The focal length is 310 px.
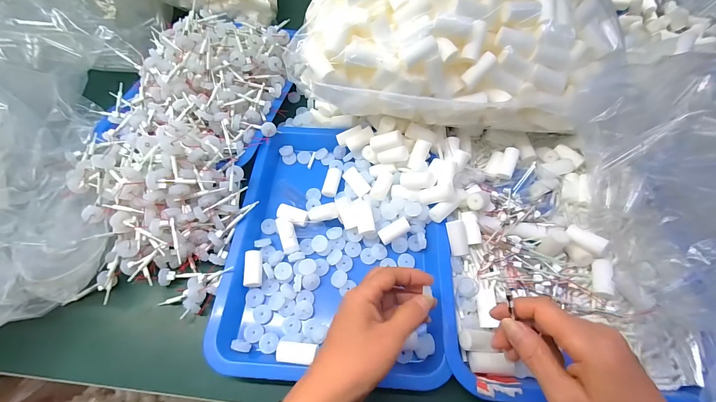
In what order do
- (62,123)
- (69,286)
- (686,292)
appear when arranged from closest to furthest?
(686,292), (69,286), (62,123)

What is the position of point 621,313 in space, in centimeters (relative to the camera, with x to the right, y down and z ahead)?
(29.1, 12.4, 33.7)

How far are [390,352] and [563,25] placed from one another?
0.387m

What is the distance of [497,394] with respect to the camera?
0.965 feet

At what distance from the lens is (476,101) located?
0.370 m

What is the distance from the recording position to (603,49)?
0.350 metres

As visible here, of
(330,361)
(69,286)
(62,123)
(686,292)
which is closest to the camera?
(330,361)

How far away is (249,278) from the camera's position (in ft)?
1.165

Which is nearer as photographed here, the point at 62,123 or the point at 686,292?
the point at 686,292

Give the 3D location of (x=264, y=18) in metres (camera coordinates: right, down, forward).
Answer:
(-0.186, -0.362, 0.605)

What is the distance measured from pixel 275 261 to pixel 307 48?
0.248 m

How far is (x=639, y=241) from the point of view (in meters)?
0.352

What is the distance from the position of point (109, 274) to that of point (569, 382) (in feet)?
1.555

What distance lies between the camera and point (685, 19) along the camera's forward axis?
21.95 inches

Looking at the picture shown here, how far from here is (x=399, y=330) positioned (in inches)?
9.66

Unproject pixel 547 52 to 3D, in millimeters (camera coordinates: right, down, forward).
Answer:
(216, -169, 348)

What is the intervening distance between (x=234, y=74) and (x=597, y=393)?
52.4cm

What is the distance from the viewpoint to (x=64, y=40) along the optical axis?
0.496 m

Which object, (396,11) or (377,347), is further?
(396,11)

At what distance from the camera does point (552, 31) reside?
0.340 m

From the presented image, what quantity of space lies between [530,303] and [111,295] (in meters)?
0.452

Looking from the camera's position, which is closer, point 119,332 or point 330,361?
point 330,361

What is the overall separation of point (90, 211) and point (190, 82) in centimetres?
20.9
